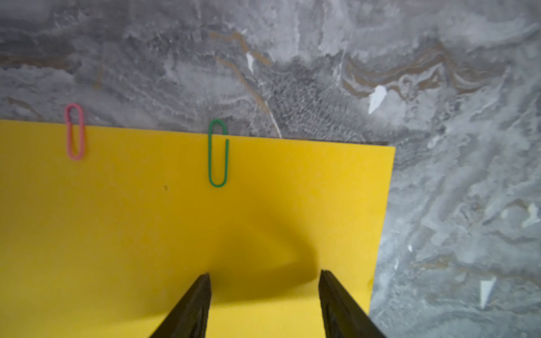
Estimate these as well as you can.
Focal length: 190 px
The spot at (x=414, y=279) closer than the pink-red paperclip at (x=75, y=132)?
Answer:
no
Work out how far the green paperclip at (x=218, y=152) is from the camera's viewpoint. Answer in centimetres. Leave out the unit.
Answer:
8.5
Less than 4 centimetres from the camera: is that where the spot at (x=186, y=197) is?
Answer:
no
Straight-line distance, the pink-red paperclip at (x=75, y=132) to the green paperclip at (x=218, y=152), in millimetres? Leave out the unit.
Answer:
59
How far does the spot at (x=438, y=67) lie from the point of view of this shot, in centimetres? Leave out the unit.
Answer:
9.0
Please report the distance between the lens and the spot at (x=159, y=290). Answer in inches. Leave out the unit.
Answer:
3.6
